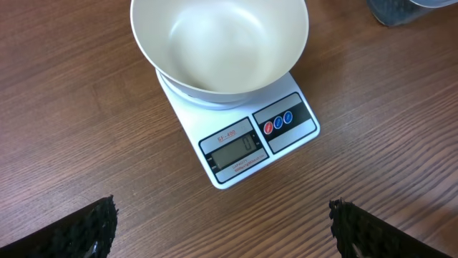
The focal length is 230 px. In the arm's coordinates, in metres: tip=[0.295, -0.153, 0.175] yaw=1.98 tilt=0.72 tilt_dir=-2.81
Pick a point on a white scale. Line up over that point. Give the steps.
White scale: at (245, 132)
Where the gripper would land: (216, 198)
Error right in the picture ≈ 0.032 m
Error up in the picture ≈ 0.076 m
Picture right, in the arm's axes = (cos(yaw), sin(yaw)) = (cos(1.98), sin(1.98)) = (-0.398, 0.917)
Picture up, in the arm's axes = (-sin(yaw), cos(yaw)) = (-0.917, -0.398)
Move = error right * picture right + error up * picture up = 0.032 * (-0.398, 0.917) + 0.076 * (-0.917, -0.398) = (-0.082, -0.001) m
Goal = tip + move = (0.295, -0.153) + (-0.082, -0.001) = (0.213, -0.154) m
Distance to move = sqrt((-0.082)^2 + (-0.001)^2) = 0.082 m
Lined up to begin with (within 0.02 m)? 0.082 >= 0.02, so no
